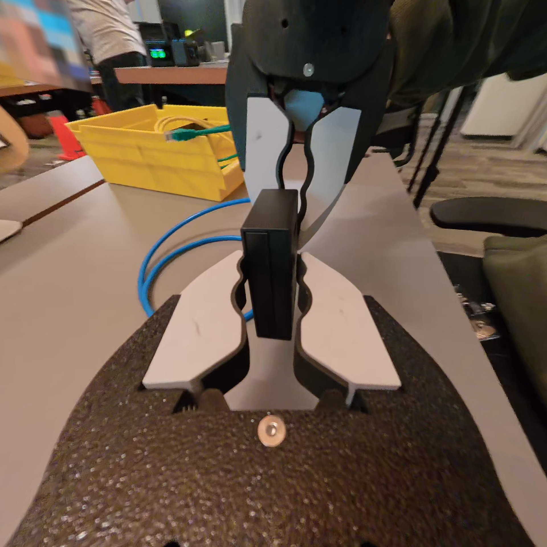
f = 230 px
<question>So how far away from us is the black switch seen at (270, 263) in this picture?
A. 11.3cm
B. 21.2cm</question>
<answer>A</answer>
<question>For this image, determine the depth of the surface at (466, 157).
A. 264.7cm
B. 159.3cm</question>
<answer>A</answer>
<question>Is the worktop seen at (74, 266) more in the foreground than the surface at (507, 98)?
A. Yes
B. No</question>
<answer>A</answer>
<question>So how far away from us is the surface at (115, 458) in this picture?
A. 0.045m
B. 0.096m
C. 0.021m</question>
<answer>A</answer>
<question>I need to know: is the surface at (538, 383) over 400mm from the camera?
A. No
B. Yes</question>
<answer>A</answer>
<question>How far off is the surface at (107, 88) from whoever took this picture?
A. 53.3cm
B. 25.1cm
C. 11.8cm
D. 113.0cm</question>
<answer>D</answer>
